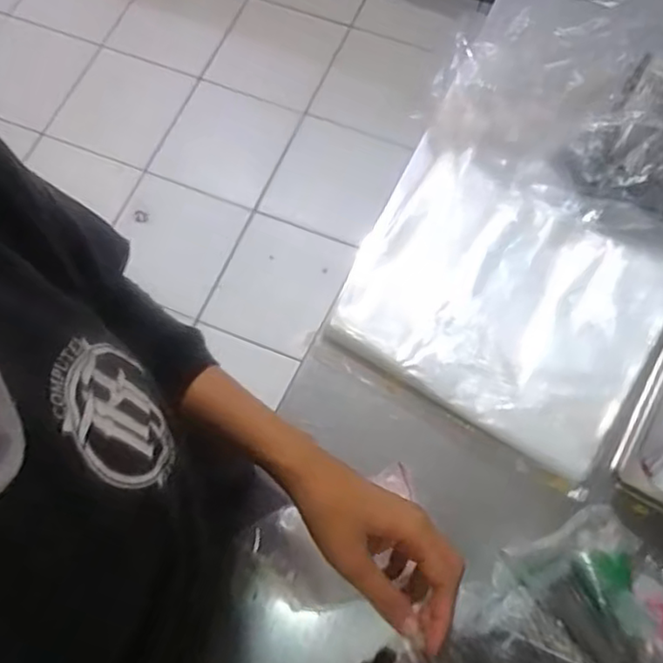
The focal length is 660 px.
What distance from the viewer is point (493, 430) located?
1.809 feet

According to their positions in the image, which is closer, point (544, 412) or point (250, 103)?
point (544, 412)

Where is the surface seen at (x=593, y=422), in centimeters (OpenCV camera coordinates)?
(21.6, 7.5, 53.9)

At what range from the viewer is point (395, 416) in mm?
577

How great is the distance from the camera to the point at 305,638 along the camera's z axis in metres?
0.521

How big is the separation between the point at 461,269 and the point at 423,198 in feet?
0.271

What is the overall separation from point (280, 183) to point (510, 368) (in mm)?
1311

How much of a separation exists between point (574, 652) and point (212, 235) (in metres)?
1.418

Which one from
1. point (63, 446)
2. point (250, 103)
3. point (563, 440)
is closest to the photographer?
point (63, 446)

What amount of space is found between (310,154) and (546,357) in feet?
4.518

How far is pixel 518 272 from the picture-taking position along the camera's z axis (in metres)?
0.600

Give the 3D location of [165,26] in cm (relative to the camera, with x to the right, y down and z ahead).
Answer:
(-48.4, -89.1, 192.2)

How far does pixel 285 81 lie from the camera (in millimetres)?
1880

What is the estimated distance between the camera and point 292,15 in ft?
6.387

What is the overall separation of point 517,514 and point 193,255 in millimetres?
1298

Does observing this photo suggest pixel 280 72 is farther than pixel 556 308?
Yes

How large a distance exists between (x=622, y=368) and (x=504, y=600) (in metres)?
0.214

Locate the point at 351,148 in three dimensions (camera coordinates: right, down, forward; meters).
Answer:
(0.057, -0.512, 1.830)

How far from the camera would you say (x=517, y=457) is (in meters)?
0.547

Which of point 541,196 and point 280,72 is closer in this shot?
point 541,196

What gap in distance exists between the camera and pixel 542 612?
0.458 m

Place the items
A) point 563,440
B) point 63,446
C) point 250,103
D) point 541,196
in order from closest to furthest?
point 63,446 → point 563,440 → point 541,196 → point 250,103

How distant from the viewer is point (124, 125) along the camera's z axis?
1.799 metres
